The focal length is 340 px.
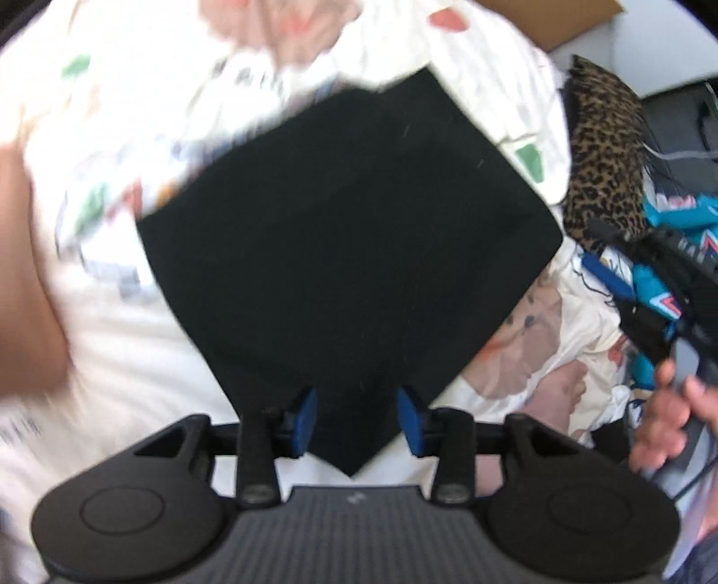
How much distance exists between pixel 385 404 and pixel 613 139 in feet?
1.53

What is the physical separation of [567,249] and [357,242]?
0.957 ft

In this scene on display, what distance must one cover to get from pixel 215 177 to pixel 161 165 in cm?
5.4

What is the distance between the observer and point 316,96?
263 millimetres

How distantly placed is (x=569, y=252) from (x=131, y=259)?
481mm

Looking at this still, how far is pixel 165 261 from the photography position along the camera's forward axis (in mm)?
225

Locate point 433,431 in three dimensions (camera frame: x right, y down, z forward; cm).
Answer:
(2.3, 3.8, 9.0)

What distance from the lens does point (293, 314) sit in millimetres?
251

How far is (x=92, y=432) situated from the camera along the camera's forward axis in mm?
199

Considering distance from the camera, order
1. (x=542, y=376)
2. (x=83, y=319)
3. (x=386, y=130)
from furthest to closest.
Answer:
1. (x=542, y=376)
2. (x=386, y=130)
3. (x=83, y=319)

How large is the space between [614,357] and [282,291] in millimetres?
491

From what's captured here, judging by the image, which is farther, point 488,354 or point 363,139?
point 488,354

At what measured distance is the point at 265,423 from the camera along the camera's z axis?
0.286ft

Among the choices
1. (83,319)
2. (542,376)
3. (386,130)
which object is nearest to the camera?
(83,319)

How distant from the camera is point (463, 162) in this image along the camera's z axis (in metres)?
0.30

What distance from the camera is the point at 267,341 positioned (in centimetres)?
24.6

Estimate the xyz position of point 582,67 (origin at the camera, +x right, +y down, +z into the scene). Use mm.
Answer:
(355, -361, 322)

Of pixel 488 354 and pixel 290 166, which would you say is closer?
pixel 290 166

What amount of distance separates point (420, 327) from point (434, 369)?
40mm

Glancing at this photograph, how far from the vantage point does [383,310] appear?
0.27m

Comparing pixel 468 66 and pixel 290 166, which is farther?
pixel 468 66

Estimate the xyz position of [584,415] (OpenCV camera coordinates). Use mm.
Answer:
(359, 178, 402)

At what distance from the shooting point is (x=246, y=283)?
0.791 ft
